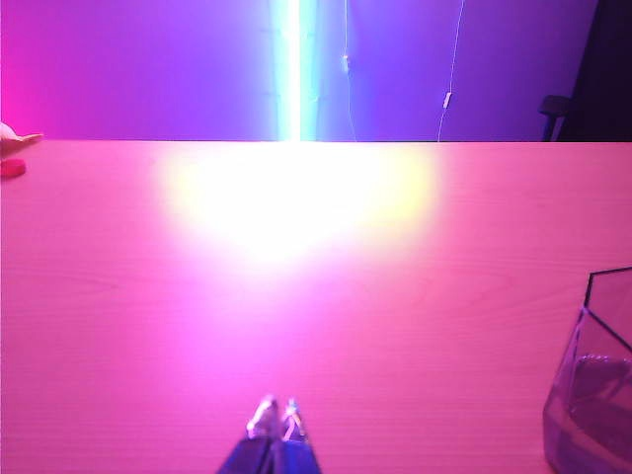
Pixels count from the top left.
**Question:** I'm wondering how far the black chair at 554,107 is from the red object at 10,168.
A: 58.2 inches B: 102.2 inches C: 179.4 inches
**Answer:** A

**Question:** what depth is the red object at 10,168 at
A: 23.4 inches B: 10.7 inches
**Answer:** A

